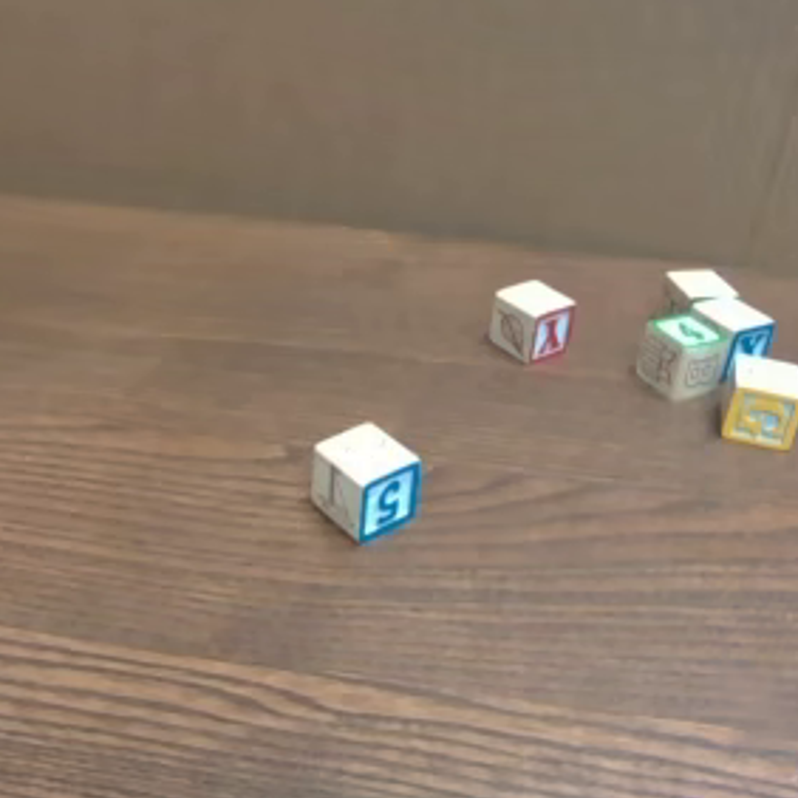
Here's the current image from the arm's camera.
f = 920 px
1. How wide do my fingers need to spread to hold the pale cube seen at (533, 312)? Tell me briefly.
Somewhere near 4.0 cm.
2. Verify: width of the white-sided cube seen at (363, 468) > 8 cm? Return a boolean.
false
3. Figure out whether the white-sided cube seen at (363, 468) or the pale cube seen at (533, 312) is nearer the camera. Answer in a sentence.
The nearer one is the white-sided cube.
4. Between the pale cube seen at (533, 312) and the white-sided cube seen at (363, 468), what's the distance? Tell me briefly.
16.1 cm or so.
